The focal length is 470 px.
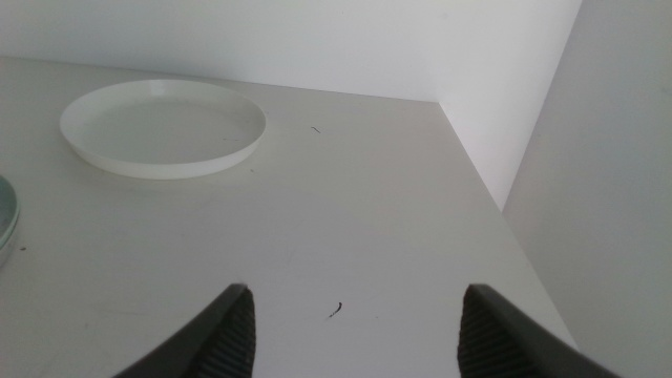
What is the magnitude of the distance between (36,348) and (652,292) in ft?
1.604

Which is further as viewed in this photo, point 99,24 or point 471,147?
point 471,147

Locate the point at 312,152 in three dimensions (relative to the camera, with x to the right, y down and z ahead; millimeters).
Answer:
(-24, -36, 483)

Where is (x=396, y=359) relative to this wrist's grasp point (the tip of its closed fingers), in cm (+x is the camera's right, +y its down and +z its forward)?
(2.9, 6.9, 16.2)

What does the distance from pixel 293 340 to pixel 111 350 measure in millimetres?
100

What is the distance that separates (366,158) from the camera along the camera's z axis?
0.488 m

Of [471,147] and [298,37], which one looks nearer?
[298,37]

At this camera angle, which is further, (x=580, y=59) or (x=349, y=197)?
(x=580, y=59)

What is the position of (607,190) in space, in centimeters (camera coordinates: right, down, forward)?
(29.0, 0.2, 51.1)

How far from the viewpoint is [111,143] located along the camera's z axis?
1.470 ft

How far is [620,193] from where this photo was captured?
0.490 meters

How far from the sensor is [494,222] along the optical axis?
0.411m

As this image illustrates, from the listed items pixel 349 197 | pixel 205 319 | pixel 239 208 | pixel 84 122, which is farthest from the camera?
pixel 84 122

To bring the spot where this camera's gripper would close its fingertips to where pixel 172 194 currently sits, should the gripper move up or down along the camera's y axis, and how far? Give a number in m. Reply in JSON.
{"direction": "up", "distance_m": 0.026}

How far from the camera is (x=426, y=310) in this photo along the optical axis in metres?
0.317

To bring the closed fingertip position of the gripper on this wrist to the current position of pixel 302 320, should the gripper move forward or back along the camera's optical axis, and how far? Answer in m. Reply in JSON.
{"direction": "forward", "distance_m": 0.179}

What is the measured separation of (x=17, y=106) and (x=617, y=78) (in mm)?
629

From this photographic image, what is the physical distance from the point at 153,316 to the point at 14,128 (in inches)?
11.45

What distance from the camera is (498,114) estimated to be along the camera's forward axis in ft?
2.153

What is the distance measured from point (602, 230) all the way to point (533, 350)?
500 mm

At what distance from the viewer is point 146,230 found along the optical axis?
0.353 m

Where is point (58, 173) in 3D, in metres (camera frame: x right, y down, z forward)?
(-0.234, -0.012, 0.402)

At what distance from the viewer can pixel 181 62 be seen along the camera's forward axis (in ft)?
1.990

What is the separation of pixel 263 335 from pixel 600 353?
40.1 cm

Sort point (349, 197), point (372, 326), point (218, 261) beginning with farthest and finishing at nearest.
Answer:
point (349, 197) > point (218, 261) > point (372, 326)

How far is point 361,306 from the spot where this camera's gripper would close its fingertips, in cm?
20.0

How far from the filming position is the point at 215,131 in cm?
49.3
